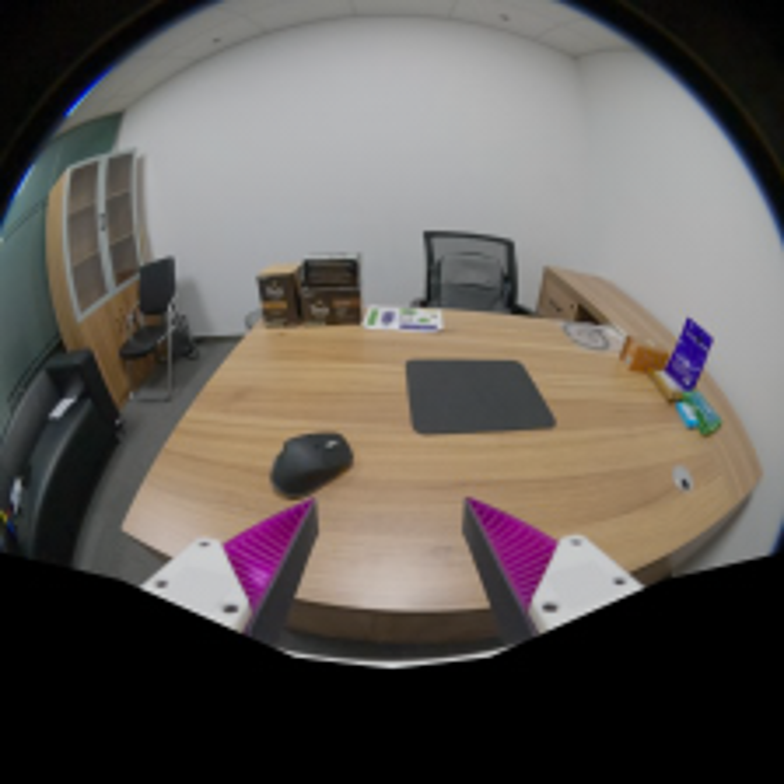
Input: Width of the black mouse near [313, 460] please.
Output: 6.8 centimeters
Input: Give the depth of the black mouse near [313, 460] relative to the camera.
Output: 37.1 centimeters
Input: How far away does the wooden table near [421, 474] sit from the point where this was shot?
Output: 40.6 centimeters
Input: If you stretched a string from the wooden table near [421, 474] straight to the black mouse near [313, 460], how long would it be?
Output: 14.6 centimeters
